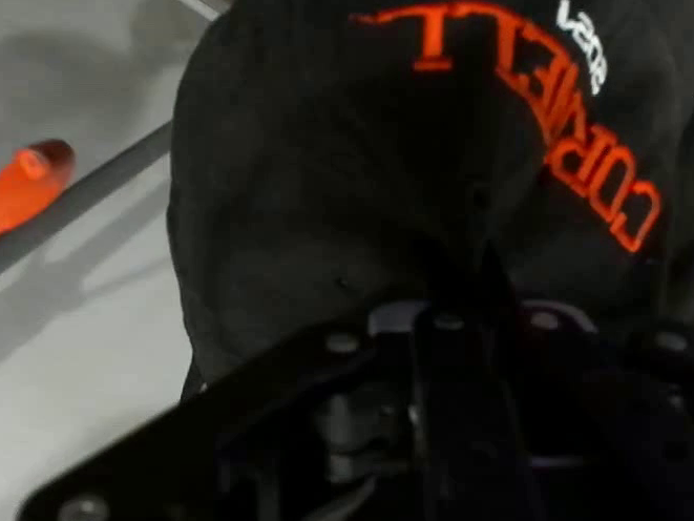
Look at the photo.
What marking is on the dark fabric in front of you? Orange and white lettering
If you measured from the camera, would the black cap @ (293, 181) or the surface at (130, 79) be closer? the black cap @ (293, 181)
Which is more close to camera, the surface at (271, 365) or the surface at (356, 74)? the surface at (271, 365)
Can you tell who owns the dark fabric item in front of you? No, I can't tell who owns it from this photo.
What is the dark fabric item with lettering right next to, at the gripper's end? Your gripper's black jaws
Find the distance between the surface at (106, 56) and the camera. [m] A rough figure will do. 1.18 m
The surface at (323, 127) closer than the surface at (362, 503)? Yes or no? no
